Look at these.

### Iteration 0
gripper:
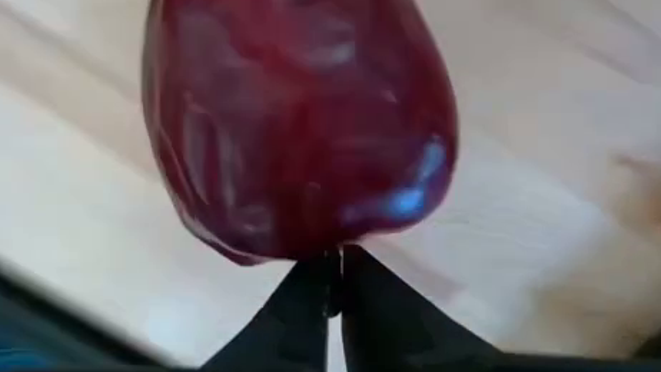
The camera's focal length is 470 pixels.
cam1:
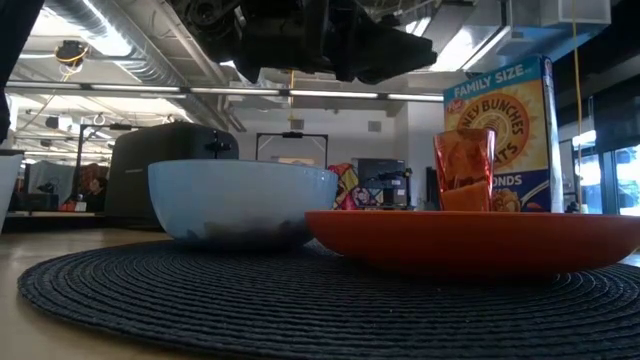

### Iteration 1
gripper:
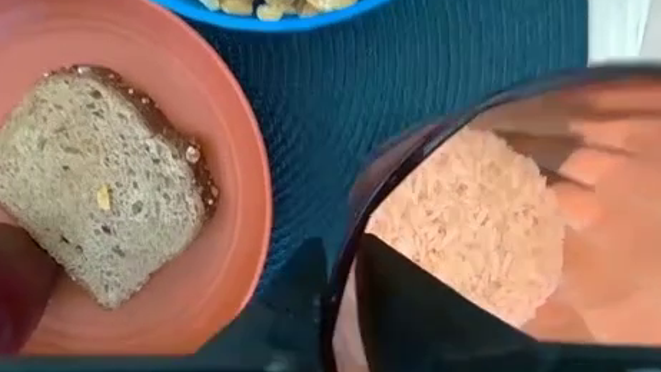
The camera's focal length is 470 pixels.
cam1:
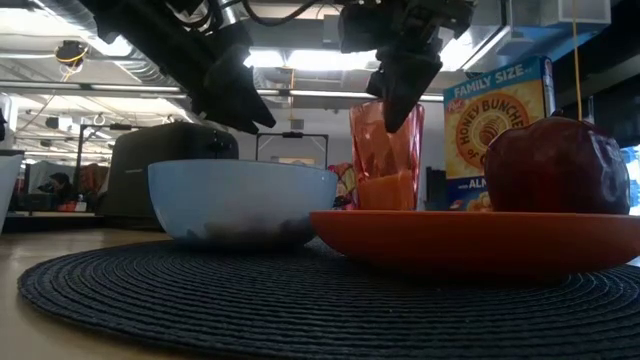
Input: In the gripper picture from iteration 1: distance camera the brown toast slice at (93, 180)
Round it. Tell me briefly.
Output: I'd say 9 inches.
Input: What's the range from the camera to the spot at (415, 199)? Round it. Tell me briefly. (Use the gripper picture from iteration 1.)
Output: About 6 inches.
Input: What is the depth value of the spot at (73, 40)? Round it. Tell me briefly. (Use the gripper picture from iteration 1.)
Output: Around 8 inches.
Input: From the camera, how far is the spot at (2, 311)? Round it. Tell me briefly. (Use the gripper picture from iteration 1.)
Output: Looks like 7 inches.
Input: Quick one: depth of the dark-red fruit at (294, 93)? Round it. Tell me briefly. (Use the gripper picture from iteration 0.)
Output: Approximately 4 inches.
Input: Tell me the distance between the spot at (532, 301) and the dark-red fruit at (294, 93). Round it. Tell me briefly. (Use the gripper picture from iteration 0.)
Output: Looks like 5 inches.
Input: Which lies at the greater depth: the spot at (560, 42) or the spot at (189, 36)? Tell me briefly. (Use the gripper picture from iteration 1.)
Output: My answer is the spot at (560, 42).
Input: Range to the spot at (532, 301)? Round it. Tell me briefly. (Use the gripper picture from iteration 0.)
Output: The spot at (532, 301) sits about 7 inches away.
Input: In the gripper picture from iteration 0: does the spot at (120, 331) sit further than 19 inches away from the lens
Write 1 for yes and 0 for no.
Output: 0
